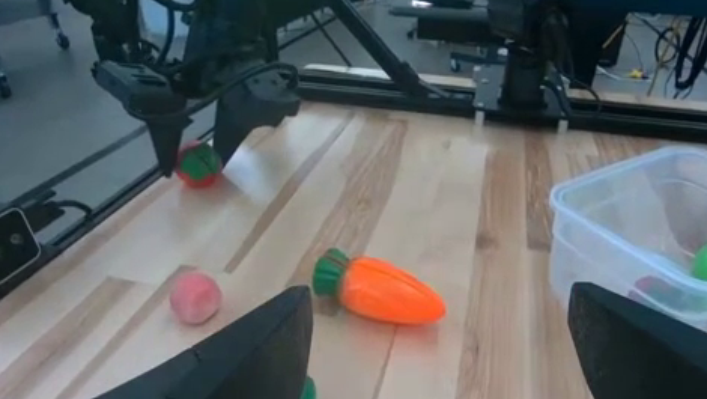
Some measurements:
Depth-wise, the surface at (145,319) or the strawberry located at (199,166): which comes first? The surface at (145,319)
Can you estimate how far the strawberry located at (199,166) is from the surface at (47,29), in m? About 5.429 meters
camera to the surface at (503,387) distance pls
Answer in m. About 0.280 meters
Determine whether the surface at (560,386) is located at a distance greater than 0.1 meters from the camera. Yes
